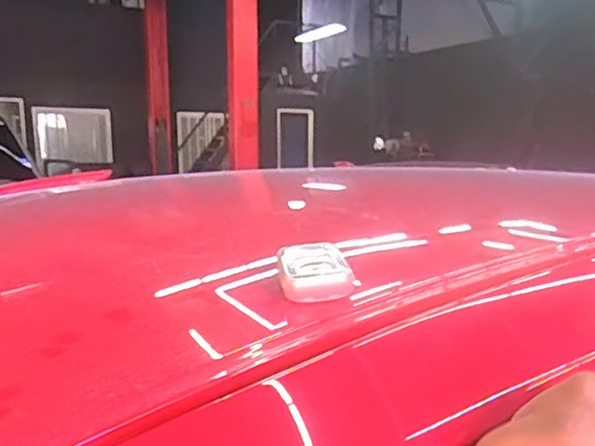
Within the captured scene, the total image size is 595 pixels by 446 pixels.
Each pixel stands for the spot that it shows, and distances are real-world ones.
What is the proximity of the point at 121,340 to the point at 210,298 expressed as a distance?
59 mm

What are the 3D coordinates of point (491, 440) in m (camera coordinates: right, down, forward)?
(0.074, 0.083, 0.225)

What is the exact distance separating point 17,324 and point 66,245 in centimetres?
17.2

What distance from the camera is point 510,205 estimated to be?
0.90 meters

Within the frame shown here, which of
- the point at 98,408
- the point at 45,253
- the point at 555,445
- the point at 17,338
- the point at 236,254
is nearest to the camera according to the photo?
the point at 555,445

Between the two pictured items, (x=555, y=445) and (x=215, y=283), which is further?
(x=215, y=283)

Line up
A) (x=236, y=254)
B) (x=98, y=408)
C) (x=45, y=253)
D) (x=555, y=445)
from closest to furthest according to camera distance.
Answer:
1. (x=555, y=445)
2. (x=98, y=408)
3. (x=236, y=254)
4. (x=45, y=253)

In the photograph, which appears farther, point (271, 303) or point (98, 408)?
point (271, 303)

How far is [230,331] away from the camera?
0.32 meters

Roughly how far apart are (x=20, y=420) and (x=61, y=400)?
0.02 metres

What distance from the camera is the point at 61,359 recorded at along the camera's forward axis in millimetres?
303

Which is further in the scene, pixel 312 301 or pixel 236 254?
pixel 236 254

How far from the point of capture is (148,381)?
27.6 cm

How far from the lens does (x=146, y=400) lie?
26.3cm

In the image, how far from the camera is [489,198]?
0.93 m

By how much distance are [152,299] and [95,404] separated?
4.33 inches

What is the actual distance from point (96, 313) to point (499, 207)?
71.0 centimetres

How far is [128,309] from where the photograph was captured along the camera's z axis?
0.35 metres

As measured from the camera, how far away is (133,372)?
285 millimetres

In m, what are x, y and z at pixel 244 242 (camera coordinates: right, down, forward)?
(-0.039, 0.016, 0.466)

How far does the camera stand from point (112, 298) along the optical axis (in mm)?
373

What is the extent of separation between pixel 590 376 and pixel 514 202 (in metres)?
0.71

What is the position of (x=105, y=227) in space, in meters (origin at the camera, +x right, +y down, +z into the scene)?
(-0.173, 0.006, 0.564)
